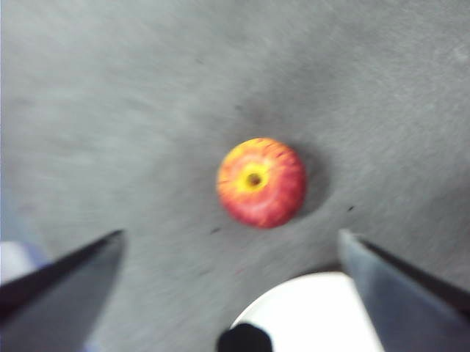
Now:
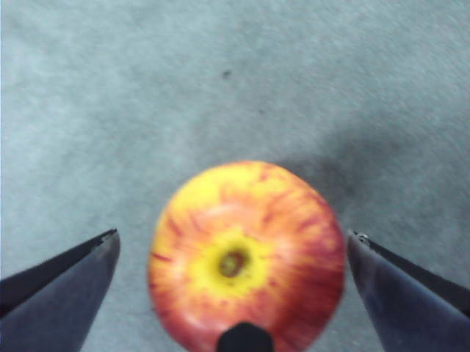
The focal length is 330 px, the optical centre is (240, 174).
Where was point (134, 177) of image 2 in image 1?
[197, 167]
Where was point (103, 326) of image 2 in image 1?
[189, 243]
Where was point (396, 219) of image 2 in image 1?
[334, 167]
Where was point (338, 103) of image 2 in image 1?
[296, 113]
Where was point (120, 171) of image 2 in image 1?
[189, 165]
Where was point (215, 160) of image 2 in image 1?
hidden
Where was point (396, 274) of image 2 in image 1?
on the gripper
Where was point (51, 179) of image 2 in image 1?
[156, 175]
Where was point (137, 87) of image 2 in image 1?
[193, 123]
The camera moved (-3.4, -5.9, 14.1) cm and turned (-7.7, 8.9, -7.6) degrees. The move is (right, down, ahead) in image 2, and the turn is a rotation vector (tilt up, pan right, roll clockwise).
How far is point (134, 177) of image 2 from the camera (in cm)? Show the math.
In image 1: (197, 167)
Lens distortion: small
Without the rotation = (197, 167) rotated by (7.7, -8.9, 7.6) degrees = (147, 112)
Disparity in y = 112 - 177 = -65 px
Pixels from centre = 112 - 174 = -62 px
Depth = (focal length * move down - pixels from centre * move ahead) / disparity = (330 * (-5.9) - (-62) * 14.1) / (-65) = (-1947 - (-874.2)) / (-65) = -1072.8 / (-65) = 16.5 cm
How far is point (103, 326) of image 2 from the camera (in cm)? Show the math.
In image 1: (189, 243)
Lens distortion: small
Without the rotation = (189, 243) rotated by (7.7, -8.9, 7.6) degrees = (130, 189)
Disparity in y = 189 - 326 = -137 px
Pixels from centre = 189 - 174 = 15 px
Depth = (focal length * move down - pixels from centre * move ahead) / disparity = (330 * (-5.9) - 15 * 14.1) / (-137) = (-1947 - 211.5) / (-137) = -2158.5 / (-137) = 15.8 cm
